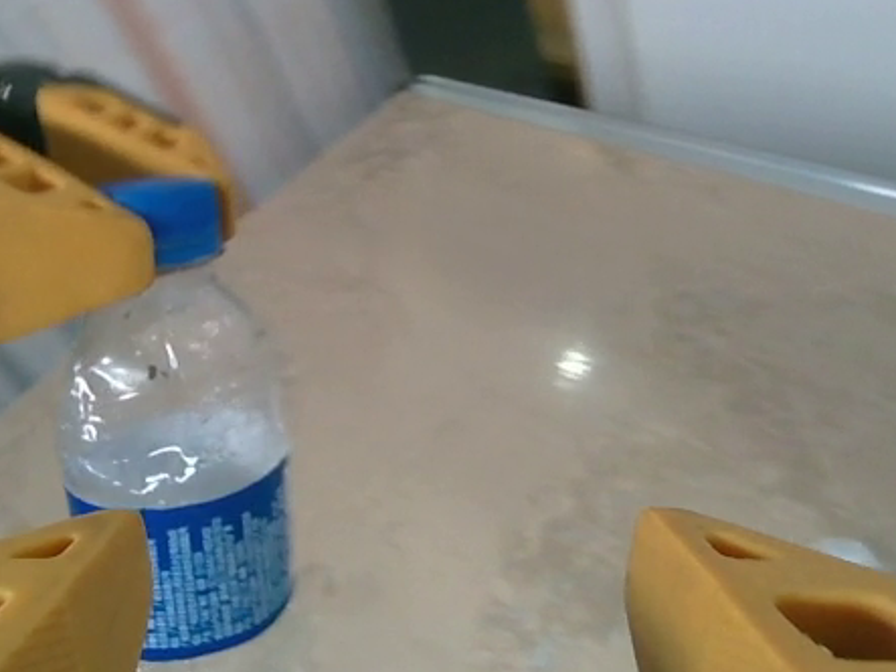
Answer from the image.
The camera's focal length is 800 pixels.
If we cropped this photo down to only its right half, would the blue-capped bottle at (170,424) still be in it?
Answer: no
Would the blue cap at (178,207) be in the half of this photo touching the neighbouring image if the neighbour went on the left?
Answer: yes
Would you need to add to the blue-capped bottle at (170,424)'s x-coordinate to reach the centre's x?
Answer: yes
